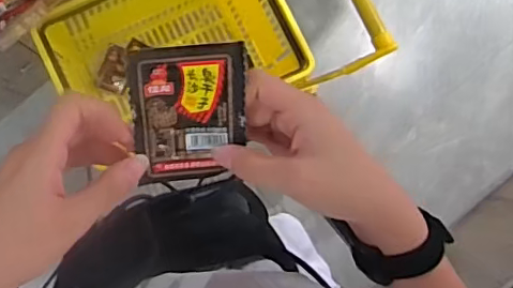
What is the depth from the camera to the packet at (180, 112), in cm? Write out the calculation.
Opposite edges: (187, 45), (187, 180)
True span across the view ≈ 8.5 cm
Span in the image = 180 - 45 = 135 px
Focal length ≈ 600 px
Depth = focal length * true span / span in the image = 600 * 8.5 / 135 = 37.8 cm
